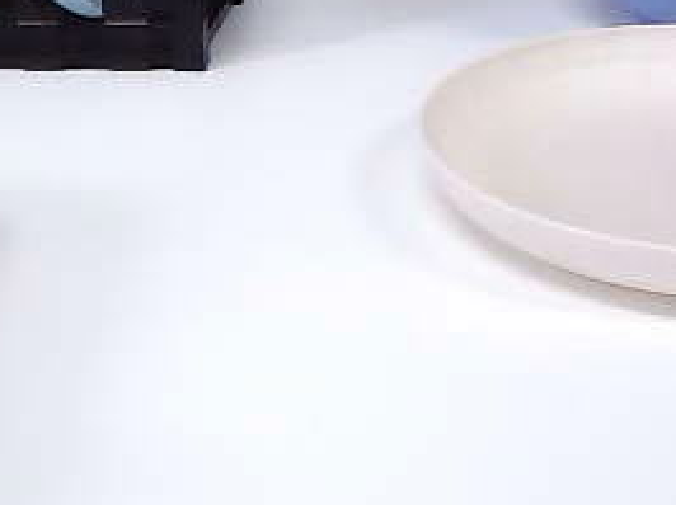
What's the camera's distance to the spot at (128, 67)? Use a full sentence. Relative to the camera, the spot at (128, 67) sits at a depth of 57.8 centimetres.
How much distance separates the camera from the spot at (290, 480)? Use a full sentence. The spot at (290, 480) appears at a camera distance of 30.2 centimetres.
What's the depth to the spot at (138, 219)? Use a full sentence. Along the camera's viewing axis, the spot at (138, 219) is 43.8 centimetres out.
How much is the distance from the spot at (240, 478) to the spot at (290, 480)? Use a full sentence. distance from the spot at (240, 478) to the spot at (290, 480) is roughly 1.4 centimetres
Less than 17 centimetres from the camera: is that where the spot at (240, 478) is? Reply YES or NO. NO.
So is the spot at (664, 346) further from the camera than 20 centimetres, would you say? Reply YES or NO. YES.
